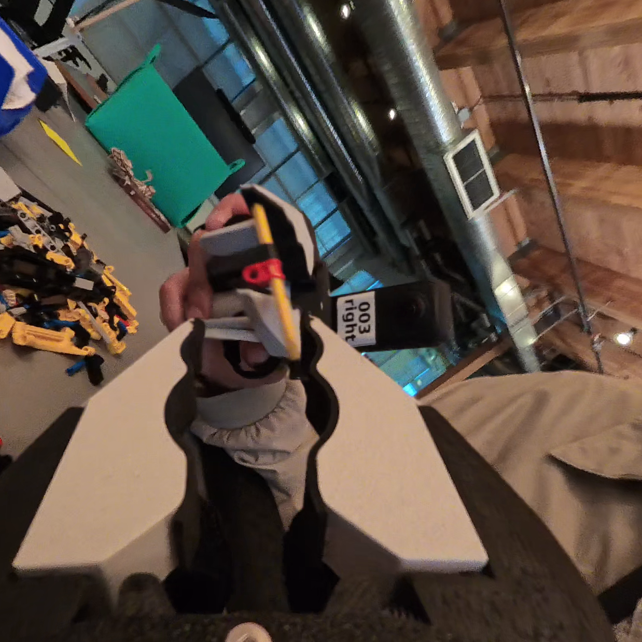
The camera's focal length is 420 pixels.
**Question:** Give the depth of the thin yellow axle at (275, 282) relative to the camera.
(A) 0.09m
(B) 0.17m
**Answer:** (B)

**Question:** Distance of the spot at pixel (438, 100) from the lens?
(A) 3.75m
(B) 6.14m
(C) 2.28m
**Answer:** (A)

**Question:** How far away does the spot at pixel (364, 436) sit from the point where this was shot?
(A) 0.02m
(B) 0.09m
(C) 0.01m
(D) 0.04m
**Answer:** (B)

